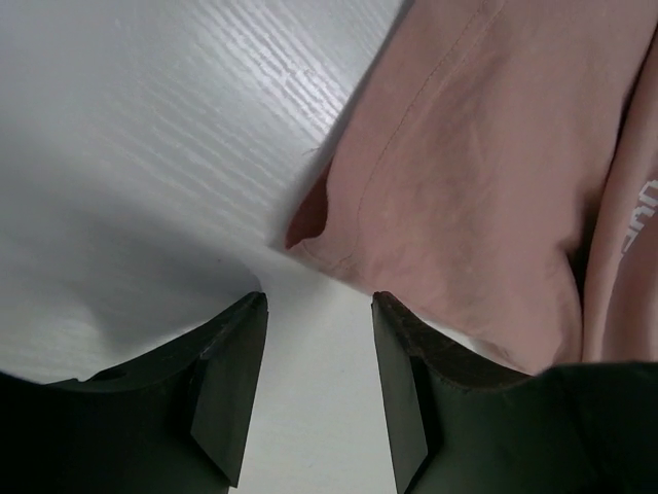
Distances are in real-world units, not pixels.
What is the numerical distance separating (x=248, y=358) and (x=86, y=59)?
90mm

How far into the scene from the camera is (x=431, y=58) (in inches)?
5.57

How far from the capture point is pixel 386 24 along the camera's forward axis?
130 mm

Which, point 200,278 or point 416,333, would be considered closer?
point 416,333

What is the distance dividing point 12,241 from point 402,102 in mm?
125

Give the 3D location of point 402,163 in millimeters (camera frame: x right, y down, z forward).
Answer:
(27, -34, 153)

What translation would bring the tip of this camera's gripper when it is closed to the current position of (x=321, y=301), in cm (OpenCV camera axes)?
(0.2, 0.3, 1.0)

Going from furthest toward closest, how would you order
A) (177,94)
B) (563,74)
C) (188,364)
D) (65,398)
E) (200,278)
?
(563,74)
(200,278)
(177,94)
(188,364)
(65,398)

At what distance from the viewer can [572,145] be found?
192 mm

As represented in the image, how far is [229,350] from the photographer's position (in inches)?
4.00

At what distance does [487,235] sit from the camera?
0.181 m

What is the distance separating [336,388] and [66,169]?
0.136 metres

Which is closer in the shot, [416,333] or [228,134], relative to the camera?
[416,333]

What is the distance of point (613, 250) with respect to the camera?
21.5 cm

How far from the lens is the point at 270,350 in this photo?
0.156 metres

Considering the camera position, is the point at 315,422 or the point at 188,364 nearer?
the point at 188,364

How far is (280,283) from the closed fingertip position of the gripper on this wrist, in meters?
0.014

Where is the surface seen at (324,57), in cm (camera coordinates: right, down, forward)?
(-0.2, -6.1, 12.5)

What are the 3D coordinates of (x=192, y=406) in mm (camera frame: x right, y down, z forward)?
(-26, 29, 76)

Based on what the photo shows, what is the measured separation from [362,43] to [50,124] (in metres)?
0.092

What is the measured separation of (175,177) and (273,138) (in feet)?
0.106

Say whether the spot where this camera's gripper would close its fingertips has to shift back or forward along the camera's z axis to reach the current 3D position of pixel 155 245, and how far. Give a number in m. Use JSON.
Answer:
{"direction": "back", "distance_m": 0.030}

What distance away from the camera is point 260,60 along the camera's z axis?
116 millimetres

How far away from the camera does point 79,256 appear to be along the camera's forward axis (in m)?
0.111

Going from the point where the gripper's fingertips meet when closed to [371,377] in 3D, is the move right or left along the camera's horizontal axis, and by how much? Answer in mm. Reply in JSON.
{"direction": "right", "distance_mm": 25}

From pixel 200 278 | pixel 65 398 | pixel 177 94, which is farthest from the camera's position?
pixel 200 278

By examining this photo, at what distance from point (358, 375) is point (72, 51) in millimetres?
158
